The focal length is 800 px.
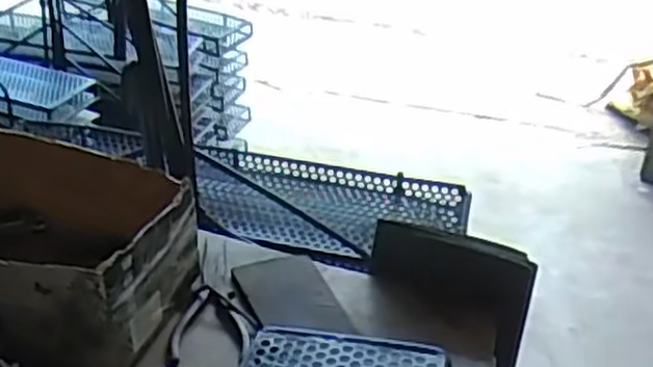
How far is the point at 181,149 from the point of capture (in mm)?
817

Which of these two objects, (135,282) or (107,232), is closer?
(135,282)

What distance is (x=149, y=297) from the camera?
2.209 feet

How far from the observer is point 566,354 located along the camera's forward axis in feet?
5.378

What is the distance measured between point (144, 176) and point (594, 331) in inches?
48.79

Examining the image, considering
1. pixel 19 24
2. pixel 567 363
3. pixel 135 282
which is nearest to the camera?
pixel 135 282

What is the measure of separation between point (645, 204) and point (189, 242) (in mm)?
1807

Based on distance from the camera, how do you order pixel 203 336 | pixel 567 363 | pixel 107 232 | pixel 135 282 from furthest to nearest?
pixel 567 363 → pixel 107 232 → pixel 203 336 → pixel 135 282

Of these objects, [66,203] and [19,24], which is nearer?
[66,203]

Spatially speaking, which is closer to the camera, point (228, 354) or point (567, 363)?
point (228, 354)

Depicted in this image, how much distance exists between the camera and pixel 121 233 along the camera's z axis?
2.600 feet

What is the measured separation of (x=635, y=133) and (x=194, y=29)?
1.480 m

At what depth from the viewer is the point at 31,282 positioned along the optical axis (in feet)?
2.012

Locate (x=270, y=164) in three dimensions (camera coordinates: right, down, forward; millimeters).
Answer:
(-73, -24, 1042)

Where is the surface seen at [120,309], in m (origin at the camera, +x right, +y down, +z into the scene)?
(-0.166, 0.101, 0.639)

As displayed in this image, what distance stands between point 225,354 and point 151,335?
6.7 centimetres

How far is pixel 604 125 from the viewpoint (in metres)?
2.769

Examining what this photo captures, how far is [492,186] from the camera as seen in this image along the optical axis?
2.328m

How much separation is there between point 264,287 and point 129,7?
29.2 centimetres

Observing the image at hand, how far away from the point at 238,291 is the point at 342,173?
12.10 inches

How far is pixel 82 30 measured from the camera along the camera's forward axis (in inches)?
74.53

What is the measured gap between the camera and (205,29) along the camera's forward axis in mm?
2102

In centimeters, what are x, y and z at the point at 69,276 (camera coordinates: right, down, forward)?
(-19.8, 7.1, 60.8)
